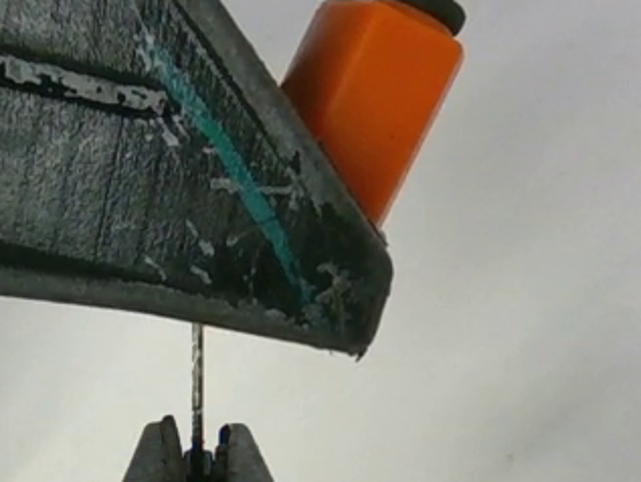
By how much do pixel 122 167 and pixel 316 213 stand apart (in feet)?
0.08

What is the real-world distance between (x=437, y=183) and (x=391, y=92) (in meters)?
0.29

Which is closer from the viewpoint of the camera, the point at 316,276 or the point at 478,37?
the point at 316,276

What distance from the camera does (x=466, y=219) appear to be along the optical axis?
383mm

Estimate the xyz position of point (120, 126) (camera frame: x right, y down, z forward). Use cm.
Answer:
(-2.3, -1.3, 9.9)

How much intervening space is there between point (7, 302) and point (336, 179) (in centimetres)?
43.1

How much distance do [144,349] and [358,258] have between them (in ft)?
1.11

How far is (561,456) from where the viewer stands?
0.32m

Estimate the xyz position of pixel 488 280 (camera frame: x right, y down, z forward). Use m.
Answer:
(0.067, 0.017, 0.366)

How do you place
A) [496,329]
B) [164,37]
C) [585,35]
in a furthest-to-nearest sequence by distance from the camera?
[585,35]
[496,329]
[164,37]

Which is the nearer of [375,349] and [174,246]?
[174,246]

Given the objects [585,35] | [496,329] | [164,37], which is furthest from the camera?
[585,35]

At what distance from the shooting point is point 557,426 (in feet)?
1.07

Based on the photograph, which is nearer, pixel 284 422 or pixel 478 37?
pixel 284 422

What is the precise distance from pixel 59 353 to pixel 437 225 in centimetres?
21.2

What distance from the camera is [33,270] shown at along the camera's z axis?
0.10 m

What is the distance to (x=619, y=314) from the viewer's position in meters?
0.34

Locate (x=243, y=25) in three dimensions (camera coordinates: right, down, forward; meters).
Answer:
(-0.044, -0.118, 0.500)

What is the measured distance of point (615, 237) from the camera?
0.35 meters

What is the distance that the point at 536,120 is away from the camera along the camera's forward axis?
0.39 m

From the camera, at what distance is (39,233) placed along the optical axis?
9.9 centimetres

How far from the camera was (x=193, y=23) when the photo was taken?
0.322 feet

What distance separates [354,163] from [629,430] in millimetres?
243
